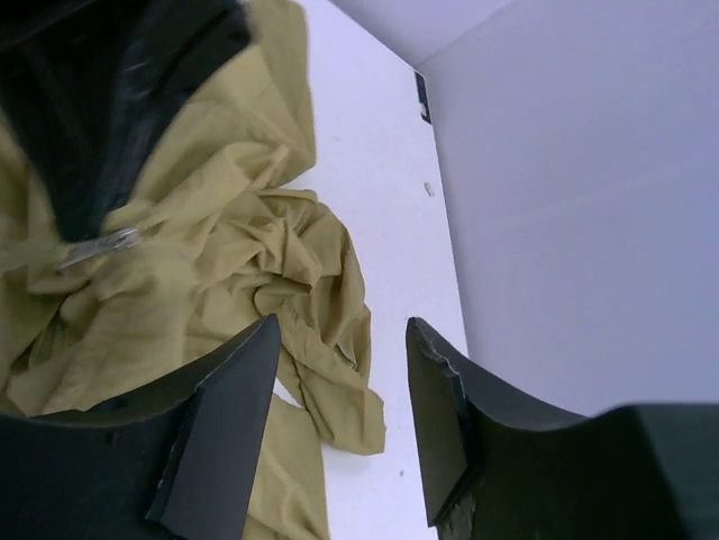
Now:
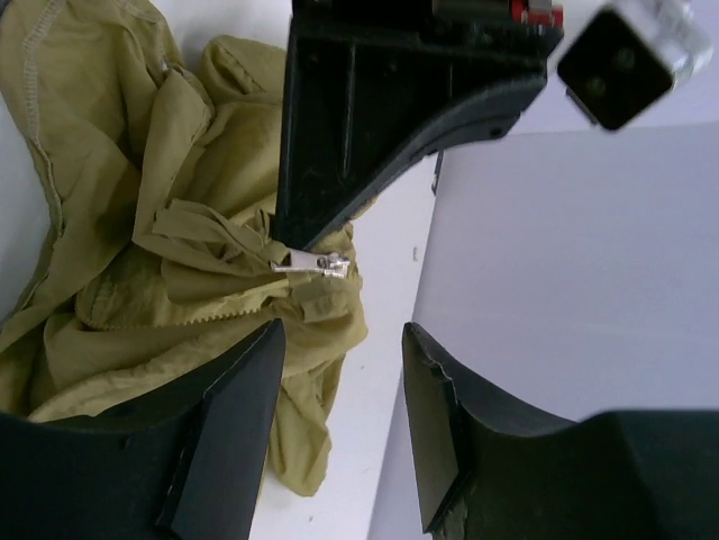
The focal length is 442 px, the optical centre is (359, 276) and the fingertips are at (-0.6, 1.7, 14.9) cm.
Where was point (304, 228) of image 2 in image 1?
[78, 220]
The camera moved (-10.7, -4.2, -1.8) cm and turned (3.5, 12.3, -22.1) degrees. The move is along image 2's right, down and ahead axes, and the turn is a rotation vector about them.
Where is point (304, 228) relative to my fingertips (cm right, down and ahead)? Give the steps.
In image 1: (78, 220)
Lens distortion: small
Corrected for the turn = (78, 220) rotated by (-3.5, -12.3, 22.1) degrees = (-24, 102)
Parallax in x = -24 - 304 = -328 px
Pixels from centre = -24 - 359 = -383 px
Depth = (focal length * move right - pixels from centre * move ahead) / parallax = (442 * (-10.7) - (-383) * (-1.8)) / (-328) = (-4729.4 - 689.4) / (-328) = -5418.8 / (-328) = 16.5 cm
Right of the camera = (x - centre x) * depth / focal length = (304 - 359) * 16.5 / 442 = -2.1 cm
Down from the camera = (y - centre y) * depth / focal length = (228 - 276) * 16.5 / 442 = -1.8 cm
From the fingertips = (right, down, depth) - fingertips = (-2.1, -1.8, 16.5) - (-0.6, 1.7, 14.9) = (-1.5, -3.5, 1.6) cm
Is that point where the fingertips would close? no
